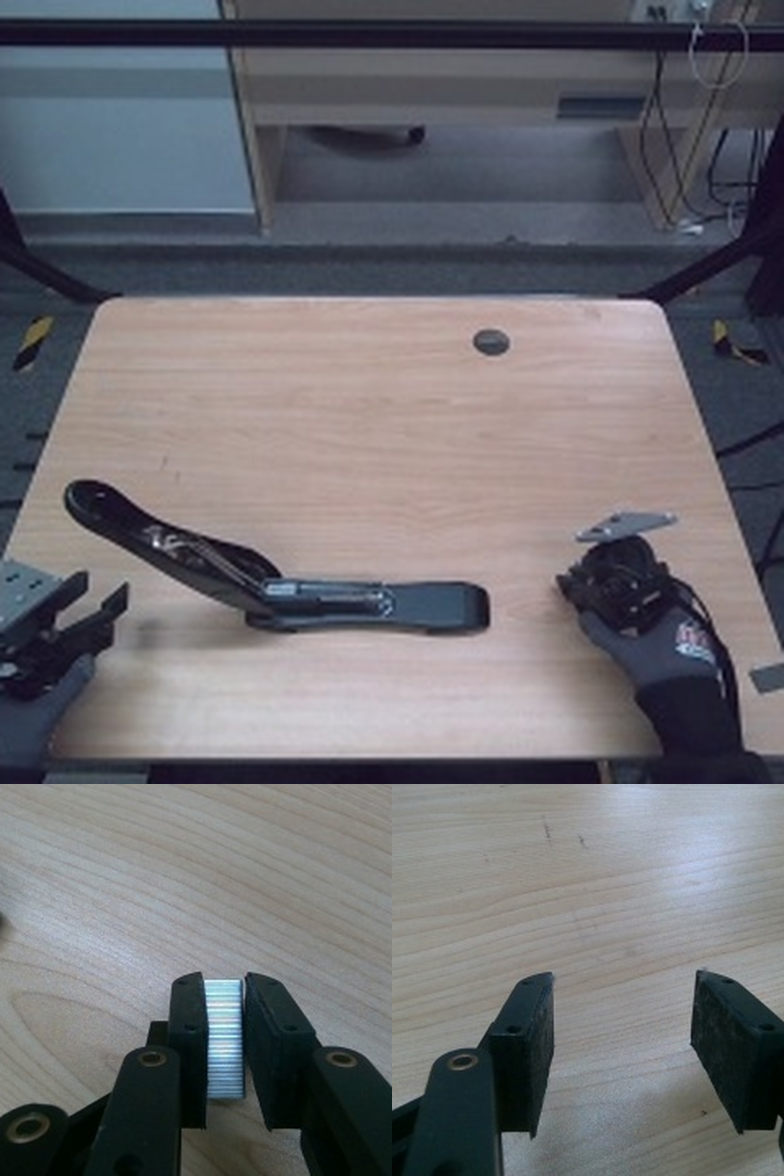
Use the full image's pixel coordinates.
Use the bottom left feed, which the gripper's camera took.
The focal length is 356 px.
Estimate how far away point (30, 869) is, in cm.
13.6
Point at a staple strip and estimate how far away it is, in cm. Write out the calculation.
Pixel: (224, 1036)
Opposite edges: (223, 980), (225, 1098)
Apparent span = √((225 − 223)² + (1098 − 980)²) = 118 px
True span ≈ 3.1 cm
Depth = focal length × true span / apparent span = 356 × 3.1 / 118 = 9.4 cm
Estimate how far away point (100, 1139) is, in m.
0.051
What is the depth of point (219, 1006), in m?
0.095
